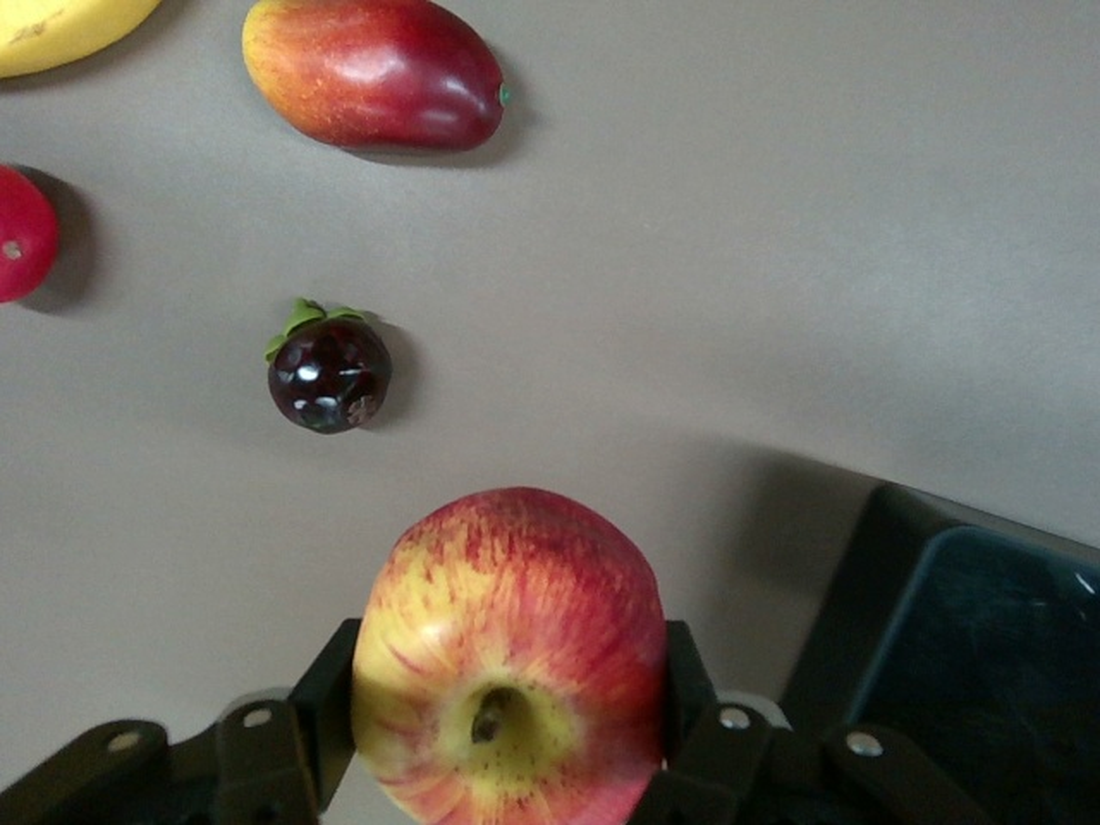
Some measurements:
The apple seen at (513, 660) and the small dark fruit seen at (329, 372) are 0.231 m apart.
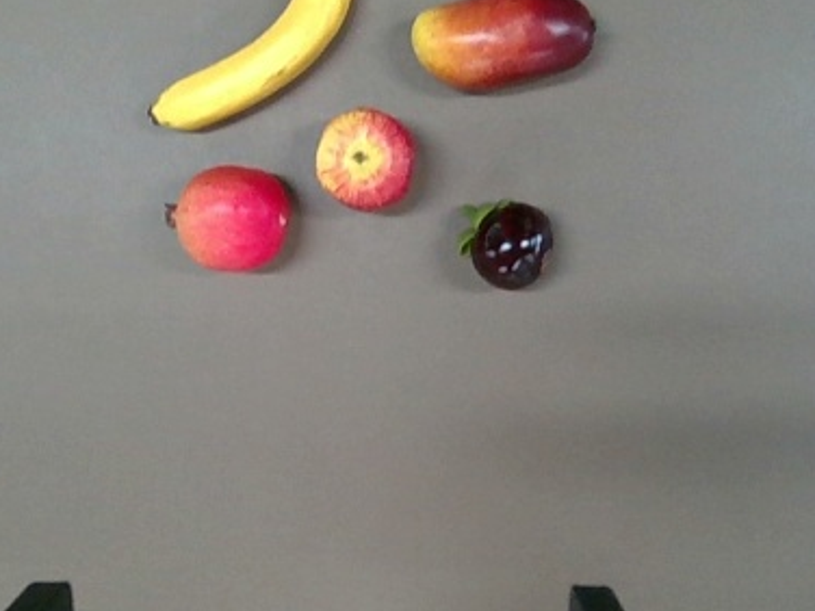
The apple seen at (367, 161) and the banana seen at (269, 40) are 0.116 m apart.
